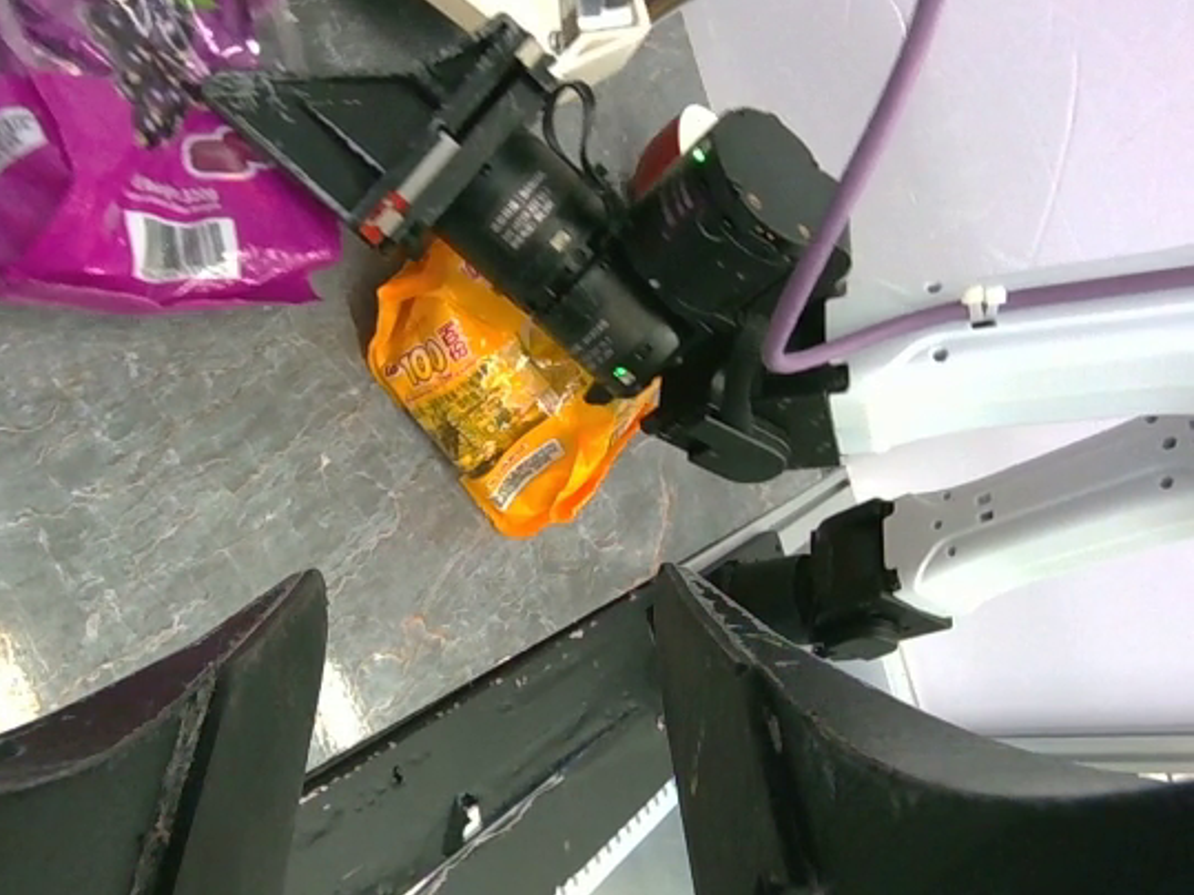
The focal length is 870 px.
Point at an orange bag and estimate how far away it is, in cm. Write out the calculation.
Pixel: (457, 353)
Endpoints: (376, 322), (602, 475)
Span in the image = √((602 - 376)² + (475 - 322)²) = 273 px
True span ≈ 13.6 cm
Distance = focal length · true span / span in the image = 870 · 13.6 / 273 = 43.3 cm
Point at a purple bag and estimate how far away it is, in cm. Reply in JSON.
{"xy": [49, 63], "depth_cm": 28.2}
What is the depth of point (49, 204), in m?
0.274
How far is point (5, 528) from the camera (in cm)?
29.3
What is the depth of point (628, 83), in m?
0.703
